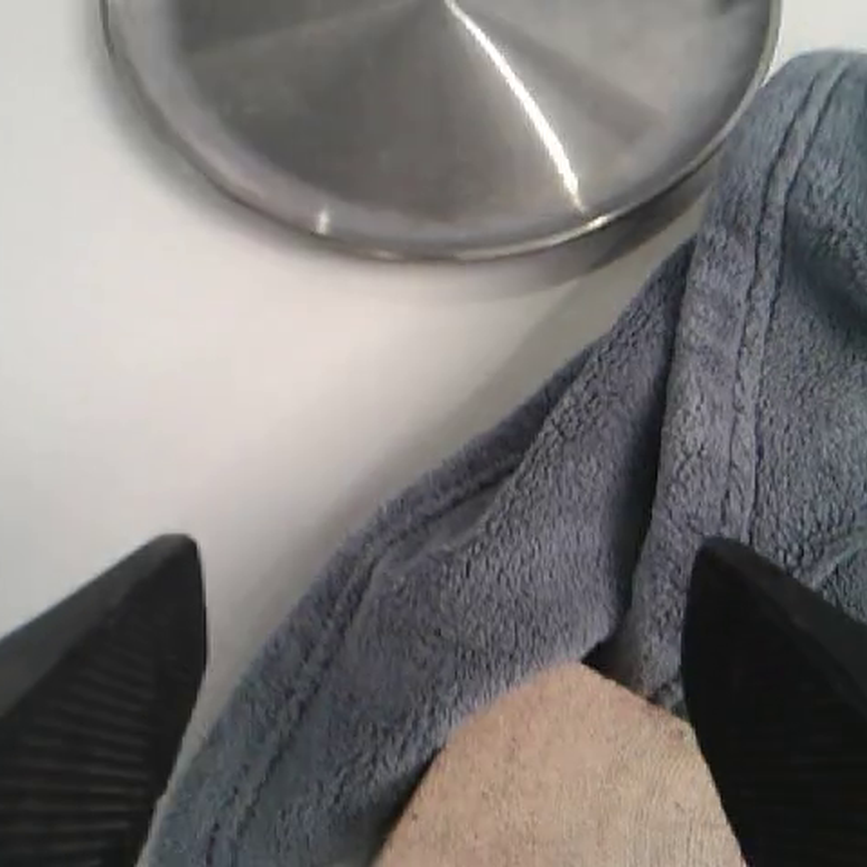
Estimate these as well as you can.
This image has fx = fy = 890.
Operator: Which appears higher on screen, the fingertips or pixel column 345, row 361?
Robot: Pixel column 345, row 361 is higher in the image.
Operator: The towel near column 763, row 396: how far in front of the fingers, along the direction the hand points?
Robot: I'd say 11.7 cm.
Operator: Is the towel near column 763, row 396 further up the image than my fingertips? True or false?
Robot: True.
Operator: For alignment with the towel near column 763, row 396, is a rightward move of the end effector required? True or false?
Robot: true
